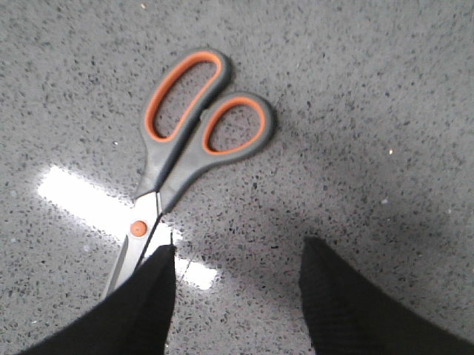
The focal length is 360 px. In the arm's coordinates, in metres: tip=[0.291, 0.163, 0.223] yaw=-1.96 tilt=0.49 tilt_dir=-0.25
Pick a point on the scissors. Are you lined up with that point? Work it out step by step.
Scissors: at (178, 157)
Where the gripper would land: (253, 242)
Gap right in the image ≈ -0.044 m
Gap up in the image ≈ 0.054 m
Image right, in the arm's axes = (cos(yaw), sin(yaw)) = (cos(-1.96), sin(-1.96)) = (-0.379, -0.925)
Image up, in the arm's axes = (-sin(yaw), cos(yaw)) = (0.925, -0.379)
Move = gap right * image right + gap up * image up = -0.044 * (-0.379, -0.925) + 0.054 * (0.925, -0.379) = (0.067, 0.020) m
New position = tip + move = (0.291, 0.163) + (0.067, 0.020) = (0.358, 0.183) m
Distance to move = sqrt(0.067^2 + 0.020^2) = 0.070 m
Lined up (within 0.02 m)? 0.070 >= 0.02, so no
